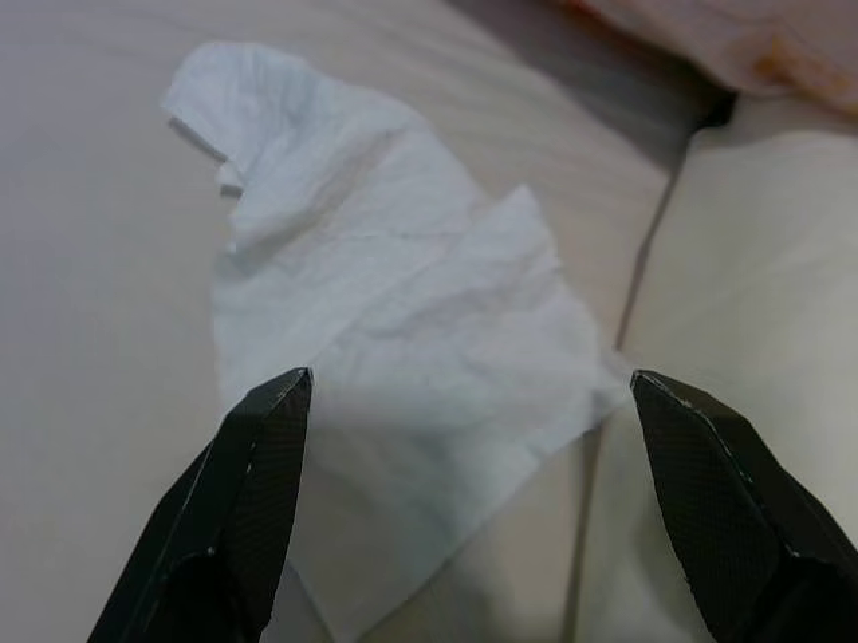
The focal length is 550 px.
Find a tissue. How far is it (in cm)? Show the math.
Pixel: (390, 323)
Opposite edges: (218, 369), (541, 215)
Apparent size = sqrt((541 - 218)^2 + (369 - 215)^2) = 358 px
Physical size: about 9.2 cm
Distance = focal length * physical size / apparent size = 550 * 9.2 / 358 = 14.1 cm
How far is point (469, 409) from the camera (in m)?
0.126
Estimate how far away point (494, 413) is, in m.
0.126
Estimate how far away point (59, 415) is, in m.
0.127
